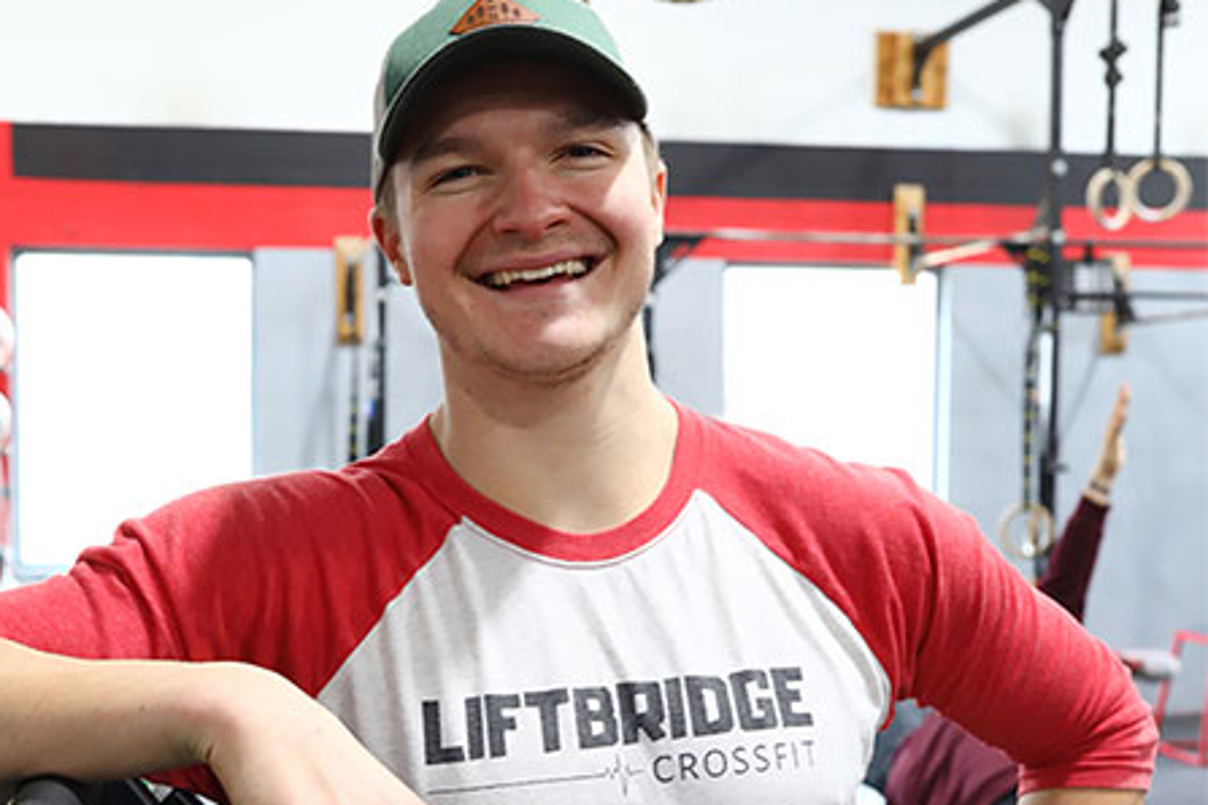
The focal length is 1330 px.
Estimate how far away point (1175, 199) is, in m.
5.176
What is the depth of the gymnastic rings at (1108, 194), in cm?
510.5
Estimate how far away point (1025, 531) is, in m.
4.863
